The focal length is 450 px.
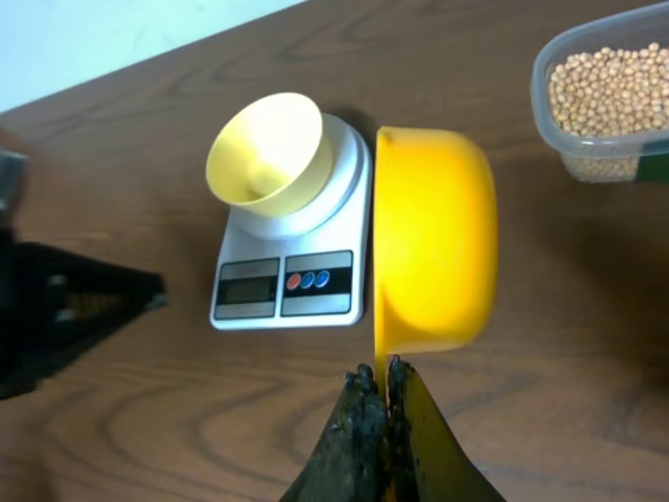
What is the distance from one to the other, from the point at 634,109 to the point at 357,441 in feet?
1.090

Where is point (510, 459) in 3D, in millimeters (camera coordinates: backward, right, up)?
(-284, 114, -135)

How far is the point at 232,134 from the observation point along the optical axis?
1.430ft

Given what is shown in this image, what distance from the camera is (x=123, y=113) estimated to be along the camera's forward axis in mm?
724

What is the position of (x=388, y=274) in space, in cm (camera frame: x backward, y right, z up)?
(-9.3, 1.1, -0.5)

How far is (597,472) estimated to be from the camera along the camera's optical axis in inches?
10.23

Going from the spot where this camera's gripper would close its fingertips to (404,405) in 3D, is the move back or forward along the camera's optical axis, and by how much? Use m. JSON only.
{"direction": "back", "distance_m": 0.018}

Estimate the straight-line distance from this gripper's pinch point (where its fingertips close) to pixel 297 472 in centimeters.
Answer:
28.5

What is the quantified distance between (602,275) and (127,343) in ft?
1.476

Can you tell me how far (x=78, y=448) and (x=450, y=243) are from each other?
487 millimetres

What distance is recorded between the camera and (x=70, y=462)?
1.474 ft

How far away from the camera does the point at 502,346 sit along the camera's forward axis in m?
0.317

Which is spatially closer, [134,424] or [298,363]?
[298,363]

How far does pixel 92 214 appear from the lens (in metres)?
0.630

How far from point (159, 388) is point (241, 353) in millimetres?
93

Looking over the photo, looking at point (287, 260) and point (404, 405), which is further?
point (287, 260)

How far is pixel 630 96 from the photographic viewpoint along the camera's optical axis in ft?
0.990

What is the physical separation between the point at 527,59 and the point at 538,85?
133mm

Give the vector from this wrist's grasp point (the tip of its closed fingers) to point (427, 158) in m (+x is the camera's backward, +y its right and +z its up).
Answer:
(-0.007, 0.014, 0.055)

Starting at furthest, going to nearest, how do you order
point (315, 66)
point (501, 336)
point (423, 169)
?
point (315, 66), point (501, 336), point (423, 169)

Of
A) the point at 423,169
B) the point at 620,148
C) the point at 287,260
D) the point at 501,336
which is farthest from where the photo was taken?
the point at 287,260

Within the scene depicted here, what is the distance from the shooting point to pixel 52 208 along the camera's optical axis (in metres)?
0.684

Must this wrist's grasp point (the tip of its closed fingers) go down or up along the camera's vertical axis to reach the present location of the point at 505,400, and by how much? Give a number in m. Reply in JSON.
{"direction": "down", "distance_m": 0.068}

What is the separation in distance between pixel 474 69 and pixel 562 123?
0.559 feet

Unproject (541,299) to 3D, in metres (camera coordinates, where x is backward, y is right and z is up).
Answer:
(-0.319, 0.151, -0.035)

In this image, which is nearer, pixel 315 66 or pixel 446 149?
pixel 446 149

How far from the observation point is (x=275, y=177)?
0.435 metres
